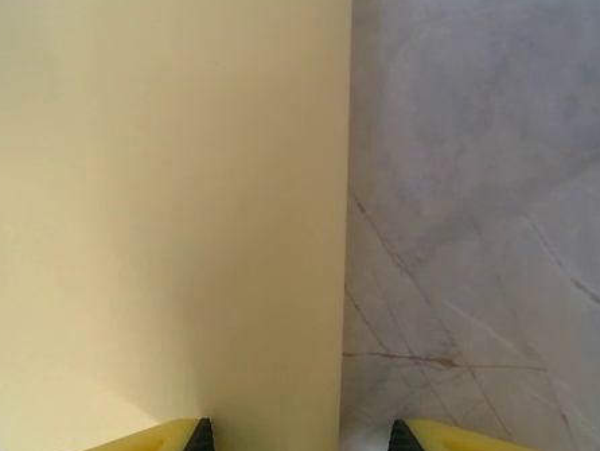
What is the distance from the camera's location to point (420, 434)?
0.079 m

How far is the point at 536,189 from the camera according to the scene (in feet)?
0.244

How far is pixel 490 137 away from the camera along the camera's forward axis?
0.075 metres

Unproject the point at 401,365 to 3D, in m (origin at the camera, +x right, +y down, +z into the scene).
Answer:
(0.017, 0.023, 0.088)

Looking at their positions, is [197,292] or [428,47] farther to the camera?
[197,292]

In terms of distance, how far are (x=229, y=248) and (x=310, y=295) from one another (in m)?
0.016

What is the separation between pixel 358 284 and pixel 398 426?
0.079ft

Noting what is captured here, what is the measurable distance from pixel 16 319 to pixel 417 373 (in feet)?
0.285

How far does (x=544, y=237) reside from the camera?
2.97 inches

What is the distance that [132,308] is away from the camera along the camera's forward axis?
0.335 ft

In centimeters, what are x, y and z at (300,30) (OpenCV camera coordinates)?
(0.0, -2.9, 7.9)

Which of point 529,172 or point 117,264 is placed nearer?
point 529,172

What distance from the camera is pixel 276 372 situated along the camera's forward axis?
9.4 cm

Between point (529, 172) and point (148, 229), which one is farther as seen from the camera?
point (148, 229)

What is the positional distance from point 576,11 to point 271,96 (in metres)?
0.043

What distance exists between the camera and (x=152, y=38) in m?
0.087

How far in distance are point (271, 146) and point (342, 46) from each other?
18mm

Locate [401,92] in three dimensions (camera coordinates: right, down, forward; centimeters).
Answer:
(1.5, -1.9, 7.7)

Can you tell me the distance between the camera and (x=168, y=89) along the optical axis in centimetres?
8.8

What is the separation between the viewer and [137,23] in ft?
0.285
